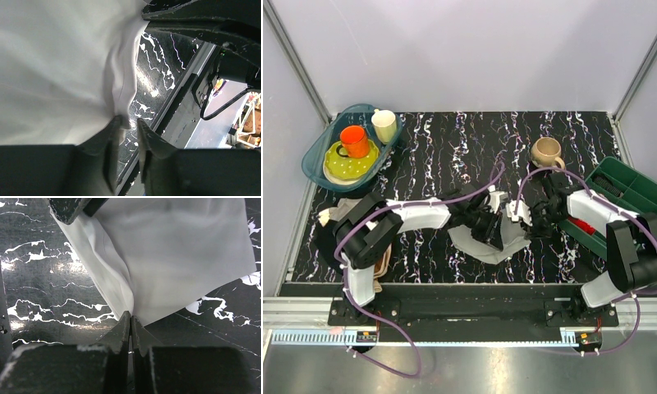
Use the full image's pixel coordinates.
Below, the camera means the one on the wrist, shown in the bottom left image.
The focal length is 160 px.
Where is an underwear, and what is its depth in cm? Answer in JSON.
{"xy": [175, 251], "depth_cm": 15.1}
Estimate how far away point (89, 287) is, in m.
0.165
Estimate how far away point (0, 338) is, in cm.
18.5
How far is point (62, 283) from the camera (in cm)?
16.5
